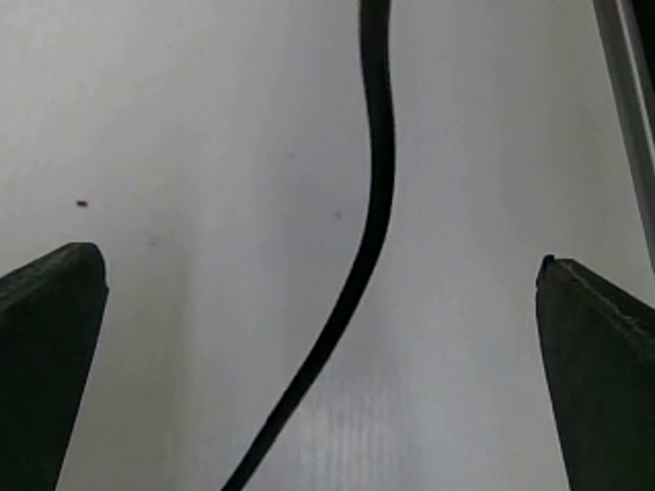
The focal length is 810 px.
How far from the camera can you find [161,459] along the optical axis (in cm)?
21.6

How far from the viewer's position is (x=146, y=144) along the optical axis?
0.253 metres

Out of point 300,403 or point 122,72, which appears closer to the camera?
point 300,403

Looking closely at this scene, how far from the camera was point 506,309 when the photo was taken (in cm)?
28.2

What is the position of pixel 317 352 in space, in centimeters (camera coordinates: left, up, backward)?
(0.3, -3.2, -24.7)

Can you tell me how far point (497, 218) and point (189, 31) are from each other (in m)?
0.130

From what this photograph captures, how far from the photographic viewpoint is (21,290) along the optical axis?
0.396 feet

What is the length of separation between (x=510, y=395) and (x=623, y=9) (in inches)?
8.52

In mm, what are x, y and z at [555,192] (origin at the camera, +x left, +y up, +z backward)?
(-90, 21, -315)

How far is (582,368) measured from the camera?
4.85 inches

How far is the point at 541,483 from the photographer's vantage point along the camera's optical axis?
0.259 meters

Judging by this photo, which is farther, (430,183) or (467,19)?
(467,19)

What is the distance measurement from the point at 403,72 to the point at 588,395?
210mm

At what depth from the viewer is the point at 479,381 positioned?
26.5 cm

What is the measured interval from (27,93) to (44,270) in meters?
0.130

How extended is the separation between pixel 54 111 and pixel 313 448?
127 millimetres

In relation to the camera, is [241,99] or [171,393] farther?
[241,99]

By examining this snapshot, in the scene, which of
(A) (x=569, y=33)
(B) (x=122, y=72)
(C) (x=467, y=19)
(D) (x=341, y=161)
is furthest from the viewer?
(A) (x=569, y=33)

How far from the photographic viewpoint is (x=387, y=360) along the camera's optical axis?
255 mm

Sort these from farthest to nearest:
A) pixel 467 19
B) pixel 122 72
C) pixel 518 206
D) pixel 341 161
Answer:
1. pixel 467 19
2. pixel 518 206
3. pixel 341 161
4. pixel 122 72

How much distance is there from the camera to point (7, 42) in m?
0.248

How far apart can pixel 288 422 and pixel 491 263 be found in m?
0.098

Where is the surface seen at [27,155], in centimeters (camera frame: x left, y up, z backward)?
(8.8, 2.7, -23.6)
